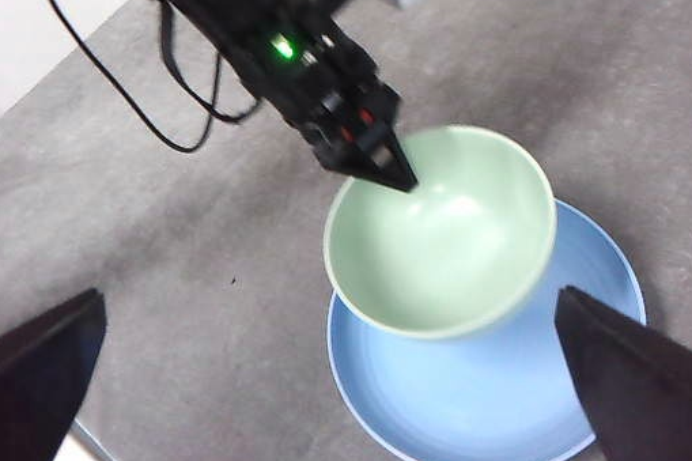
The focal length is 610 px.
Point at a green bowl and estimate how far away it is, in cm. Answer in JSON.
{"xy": [430, 263], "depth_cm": 38.5}
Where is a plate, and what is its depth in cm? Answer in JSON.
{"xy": [480, 405], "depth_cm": 37.7}
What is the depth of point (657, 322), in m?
0.377
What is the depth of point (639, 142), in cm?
45.9
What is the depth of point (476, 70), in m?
0.563
